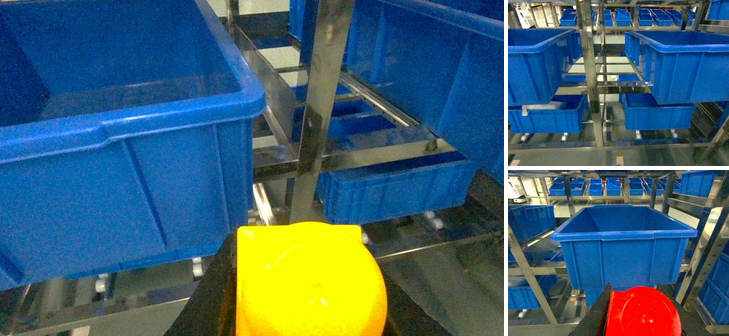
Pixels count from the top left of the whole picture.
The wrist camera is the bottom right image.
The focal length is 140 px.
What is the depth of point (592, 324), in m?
0.06
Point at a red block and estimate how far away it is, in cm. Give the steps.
Pixel: (642, 311)
Opposite edges: (608, 311), (677, 311)
Span in the image = 677 - 608 = 69 px
Physical span: about 3.2 cm
Depth = focal length * physical span / span in the image = 140 * 3.2 / 69 = 6.5 cm
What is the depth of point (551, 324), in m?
0.81
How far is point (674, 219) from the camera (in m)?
0.46
